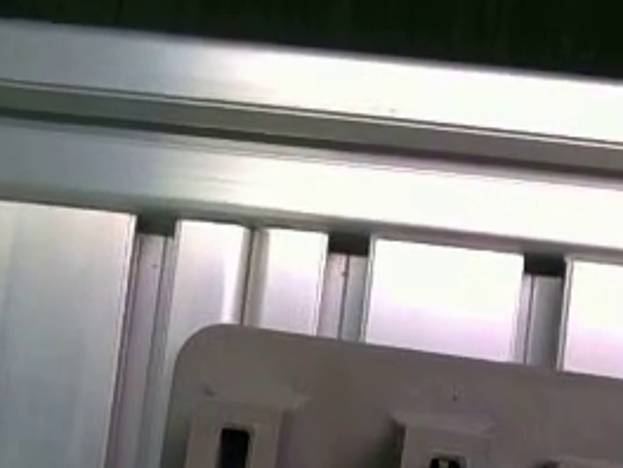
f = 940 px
farther from viewpoint the point at 376,369 vs the point at 482,452 - The point at 376,369
Distance (the point at 610,176, the point at 248,445) - 9.2 centimetres
the point at 610,176-to-point at 602,15 depth gap - 85.2 centimetres
